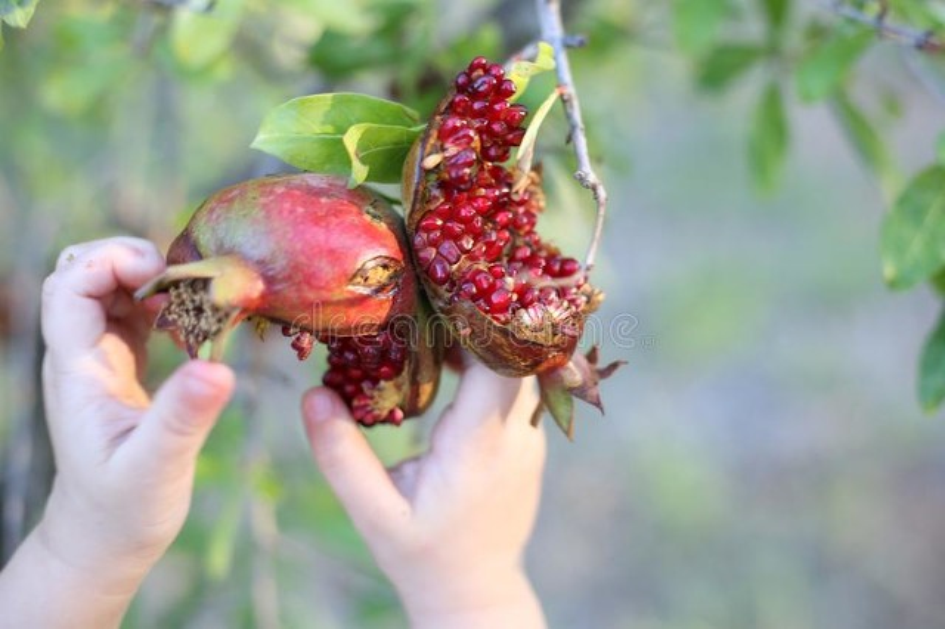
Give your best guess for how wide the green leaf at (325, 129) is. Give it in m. 0.024m
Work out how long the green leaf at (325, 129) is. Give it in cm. 4.9cm
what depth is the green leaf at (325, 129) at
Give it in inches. 17.8in
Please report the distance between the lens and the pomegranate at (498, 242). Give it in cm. 45.7cm
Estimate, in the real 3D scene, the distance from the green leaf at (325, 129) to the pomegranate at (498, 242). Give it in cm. 6.1cm
